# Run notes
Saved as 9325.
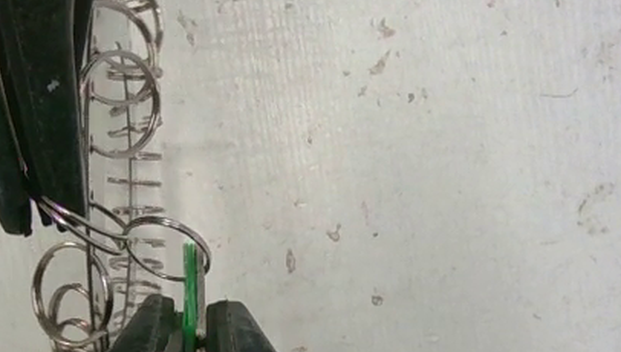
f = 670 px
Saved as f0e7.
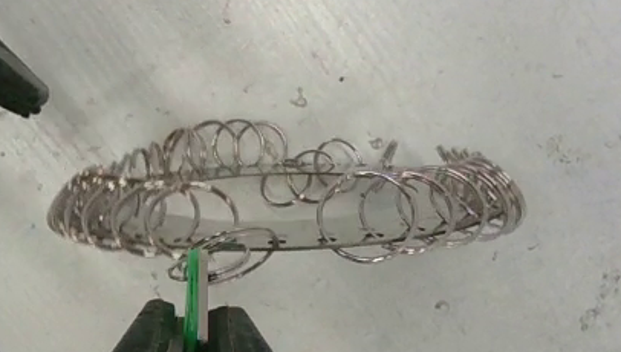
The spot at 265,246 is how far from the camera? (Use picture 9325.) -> 30.5 centimetres.
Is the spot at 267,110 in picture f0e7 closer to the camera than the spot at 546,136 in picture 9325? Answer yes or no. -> Yes.
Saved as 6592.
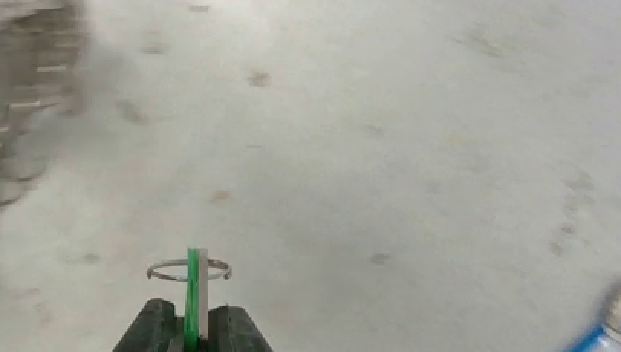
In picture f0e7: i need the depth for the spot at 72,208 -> 27.9 centimetres.
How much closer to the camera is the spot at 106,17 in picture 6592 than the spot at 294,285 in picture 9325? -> 8.9 centimetres.
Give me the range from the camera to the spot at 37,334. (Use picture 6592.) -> 23.3 centimetres.
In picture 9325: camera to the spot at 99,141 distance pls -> 29.2 centimetres.
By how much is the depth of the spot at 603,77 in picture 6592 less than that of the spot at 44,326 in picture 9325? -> 4.3 centimetres.
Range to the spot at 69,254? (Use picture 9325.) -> 29.0 centimetres.
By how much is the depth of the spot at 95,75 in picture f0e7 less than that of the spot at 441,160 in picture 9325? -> 4.4 centimetres.
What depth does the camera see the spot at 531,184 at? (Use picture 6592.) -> 24.7 centimetres.
